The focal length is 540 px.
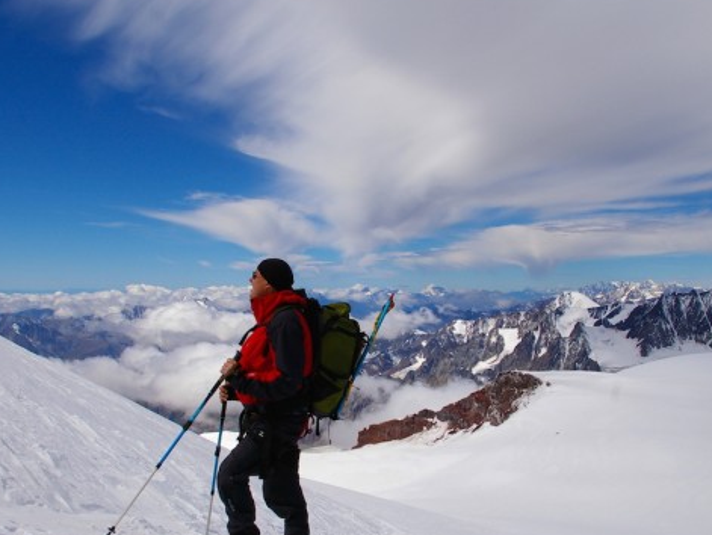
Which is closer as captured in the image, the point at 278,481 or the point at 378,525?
the point at 278,481

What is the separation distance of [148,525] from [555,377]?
52.8 metres

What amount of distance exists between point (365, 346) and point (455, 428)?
171 feet

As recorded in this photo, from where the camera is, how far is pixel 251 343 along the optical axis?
18.0 ft

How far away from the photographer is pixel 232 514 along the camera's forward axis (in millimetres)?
5661

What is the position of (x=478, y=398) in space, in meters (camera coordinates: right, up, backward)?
(12.97, -13.96, -55.82)

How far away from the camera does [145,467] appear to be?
8367mm

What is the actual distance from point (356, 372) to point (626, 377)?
161 feet

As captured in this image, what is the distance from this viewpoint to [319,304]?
5.64 meters

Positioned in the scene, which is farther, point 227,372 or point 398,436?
point 398,436

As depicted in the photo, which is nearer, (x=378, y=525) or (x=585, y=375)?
(x=378, y=525)

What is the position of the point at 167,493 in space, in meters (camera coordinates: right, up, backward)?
(-2.74, -3.31, -7.81)

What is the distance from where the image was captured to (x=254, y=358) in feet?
17.9

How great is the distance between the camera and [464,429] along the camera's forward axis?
169 ft

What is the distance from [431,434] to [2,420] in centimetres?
5360

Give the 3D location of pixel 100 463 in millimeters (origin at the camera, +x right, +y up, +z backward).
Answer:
(-3677, -2844, -7814)

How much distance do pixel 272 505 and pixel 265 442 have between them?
79 centimetres

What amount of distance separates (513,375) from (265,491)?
5202 cm

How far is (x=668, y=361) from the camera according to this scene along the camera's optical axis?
52.5 metres

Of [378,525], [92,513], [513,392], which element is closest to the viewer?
[92,513]

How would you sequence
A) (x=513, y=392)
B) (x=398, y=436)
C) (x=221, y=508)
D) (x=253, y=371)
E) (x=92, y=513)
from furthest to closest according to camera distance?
(x=398, y=436), (x=513, y=392), (x=221, y=508), (x=92, y=513), (x=253, y=371)

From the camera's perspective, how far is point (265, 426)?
18.0ft

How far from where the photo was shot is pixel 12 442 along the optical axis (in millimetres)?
7008
